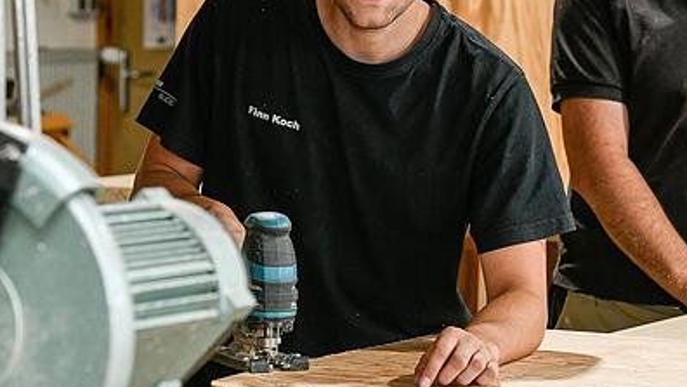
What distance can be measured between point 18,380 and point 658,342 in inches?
62.9

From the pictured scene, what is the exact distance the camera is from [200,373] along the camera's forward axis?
2.81 meters

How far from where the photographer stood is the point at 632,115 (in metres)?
3.38

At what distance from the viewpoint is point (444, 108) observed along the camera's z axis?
2621mm

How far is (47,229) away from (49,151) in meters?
0.06

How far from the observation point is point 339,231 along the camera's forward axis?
2667 millimetres

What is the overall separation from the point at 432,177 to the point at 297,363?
35 centimetres

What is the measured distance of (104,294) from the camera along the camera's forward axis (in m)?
1.27

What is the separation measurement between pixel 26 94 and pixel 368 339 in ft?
3.96

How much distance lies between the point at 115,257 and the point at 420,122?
4.52 feet

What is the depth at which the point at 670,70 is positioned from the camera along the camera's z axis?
3.34 m

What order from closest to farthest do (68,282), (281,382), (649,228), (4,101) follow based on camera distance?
(68,282)
(4,101)
(281,382)
(649,228)

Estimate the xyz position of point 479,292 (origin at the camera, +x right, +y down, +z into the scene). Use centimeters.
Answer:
(36, 26, 491)

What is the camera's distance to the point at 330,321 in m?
2.68

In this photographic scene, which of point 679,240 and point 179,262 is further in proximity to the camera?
point 679,240

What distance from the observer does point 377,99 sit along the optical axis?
2.64 metres

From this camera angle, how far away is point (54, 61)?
28.1ft

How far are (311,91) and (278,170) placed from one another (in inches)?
5.0

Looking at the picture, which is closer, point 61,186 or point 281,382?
point 61,186

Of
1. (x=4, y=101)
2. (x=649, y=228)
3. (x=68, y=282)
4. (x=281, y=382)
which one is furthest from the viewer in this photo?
(x=649, y=228)

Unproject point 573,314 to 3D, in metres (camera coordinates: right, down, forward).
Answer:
(0.43, 0.23, 3.49)

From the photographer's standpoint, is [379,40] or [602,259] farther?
[602,259]

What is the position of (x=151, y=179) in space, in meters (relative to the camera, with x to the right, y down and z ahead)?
(-0.28, -0.02, 2.75)
